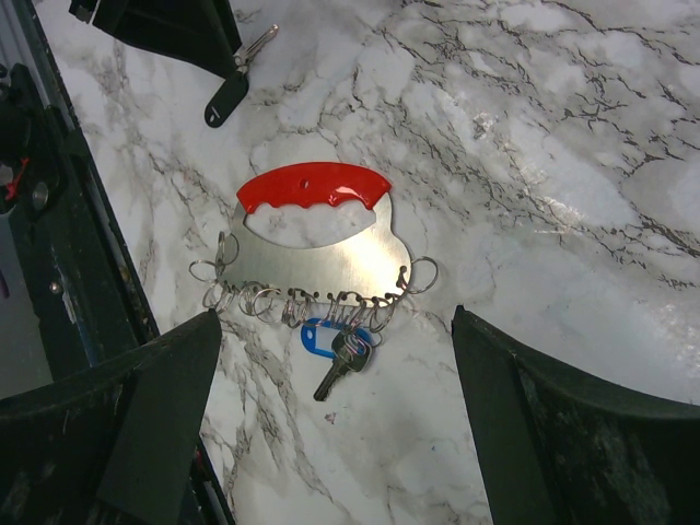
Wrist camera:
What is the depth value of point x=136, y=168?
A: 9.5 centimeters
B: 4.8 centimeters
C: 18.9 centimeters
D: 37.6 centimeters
D
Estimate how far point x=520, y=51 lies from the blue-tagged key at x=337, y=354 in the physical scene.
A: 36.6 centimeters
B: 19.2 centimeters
B
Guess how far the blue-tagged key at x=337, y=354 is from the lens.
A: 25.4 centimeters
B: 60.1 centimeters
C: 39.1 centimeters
A
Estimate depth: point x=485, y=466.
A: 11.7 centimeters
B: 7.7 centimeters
A
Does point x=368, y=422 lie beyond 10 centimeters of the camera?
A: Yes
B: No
A
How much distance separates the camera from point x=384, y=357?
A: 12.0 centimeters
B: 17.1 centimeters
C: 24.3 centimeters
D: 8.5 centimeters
C
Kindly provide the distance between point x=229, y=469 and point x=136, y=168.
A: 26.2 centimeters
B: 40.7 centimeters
A
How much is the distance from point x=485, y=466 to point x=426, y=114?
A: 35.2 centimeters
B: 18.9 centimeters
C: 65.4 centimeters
B
